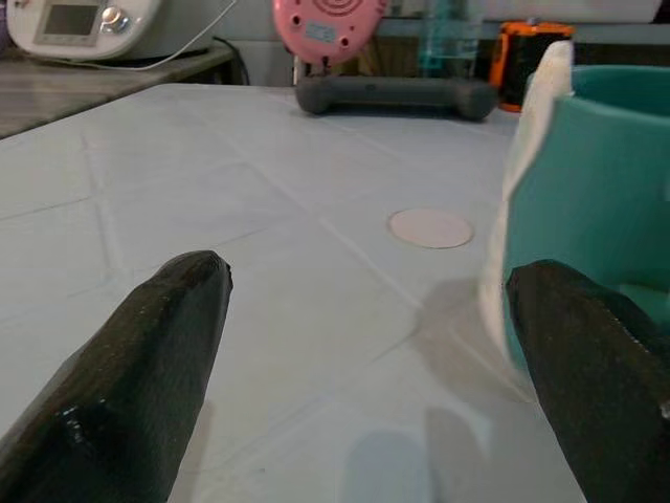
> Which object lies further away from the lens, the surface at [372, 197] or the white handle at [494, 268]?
surface at [372, 197]
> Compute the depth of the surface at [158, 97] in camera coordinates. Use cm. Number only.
52.2
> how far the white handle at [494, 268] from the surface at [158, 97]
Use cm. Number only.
50.2
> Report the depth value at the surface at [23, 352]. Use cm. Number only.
15.7
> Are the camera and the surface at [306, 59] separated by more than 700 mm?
Nope
